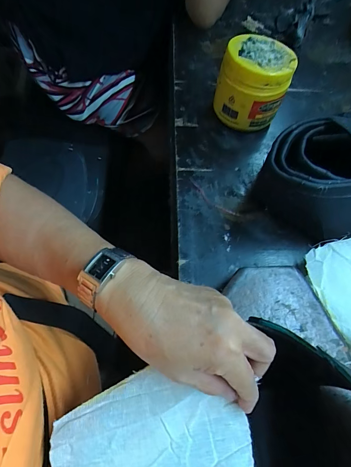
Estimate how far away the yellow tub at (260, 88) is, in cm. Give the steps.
Edge pixels: (269, 37), (237, 131)
True size ≈ 13.6 cm
Size in pixels = √((269 - 237)² + (131 - 37)²) = 99 px
Focal length ≈ 290 px
Distance = focal length · true size / size in pixels = 290 · 13.6 / 99 = 39.8 cm
